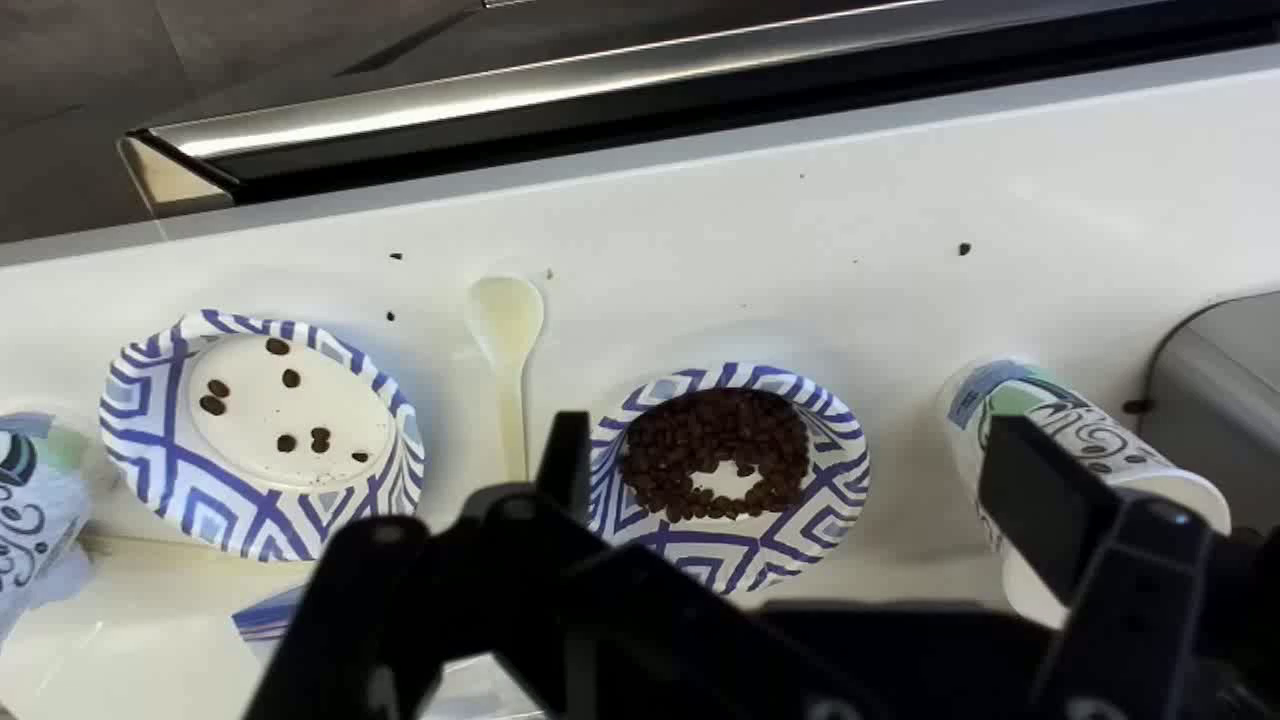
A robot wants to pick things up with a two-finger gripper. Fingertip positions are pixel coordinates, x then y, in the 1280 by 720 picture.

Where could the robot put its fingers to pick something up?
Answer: [[360, 447], [449, 479]]

